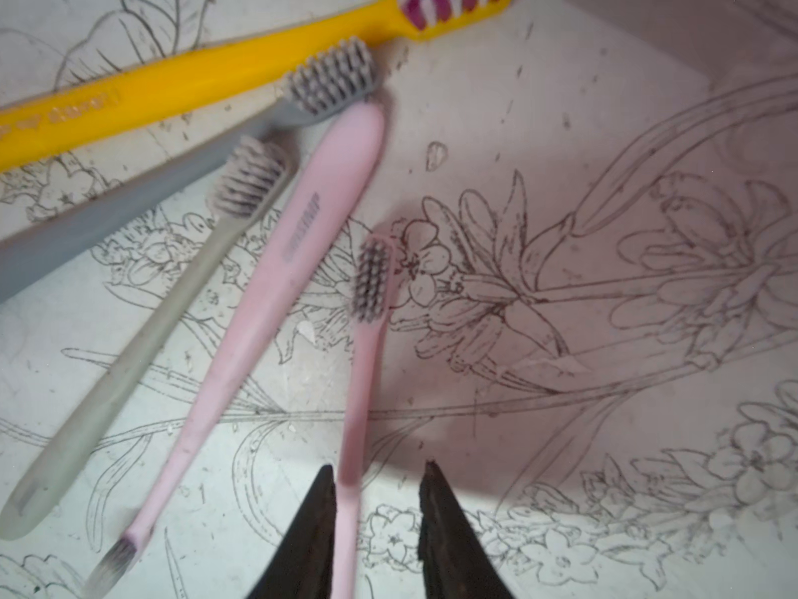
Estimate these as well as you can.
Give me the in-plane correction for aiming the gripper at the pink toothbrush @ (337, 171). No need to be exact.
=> 1 centimeter left, then 8 centimeters up.
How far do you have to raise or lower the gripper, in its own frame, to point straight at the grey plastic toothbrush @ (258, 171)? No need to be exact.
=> 8 centimeters up.
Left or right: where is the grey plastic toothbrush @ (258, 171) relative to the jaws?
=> Left.
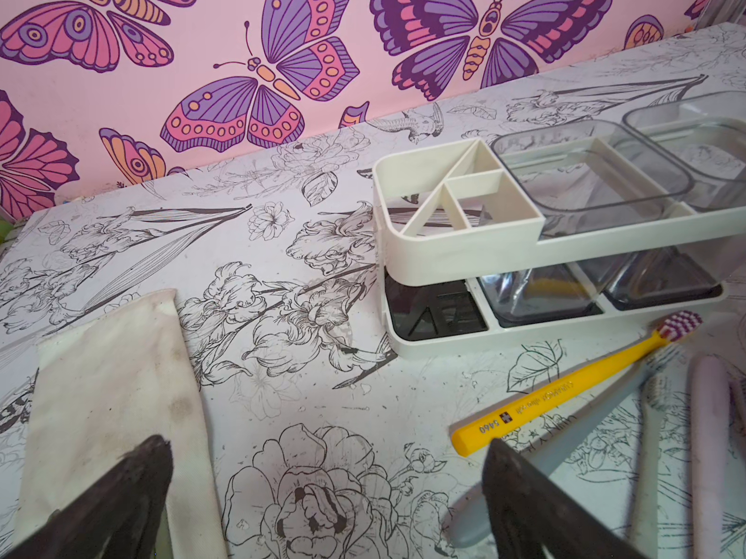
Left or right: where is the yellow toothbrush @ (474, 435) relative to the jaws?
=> Right.
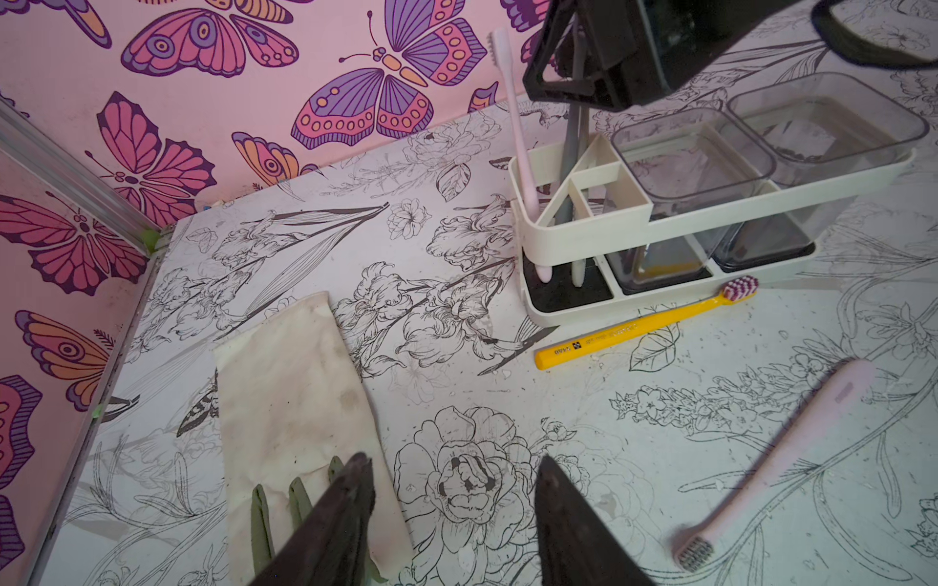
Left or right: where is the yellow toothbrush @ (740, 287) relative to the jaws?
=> Right.
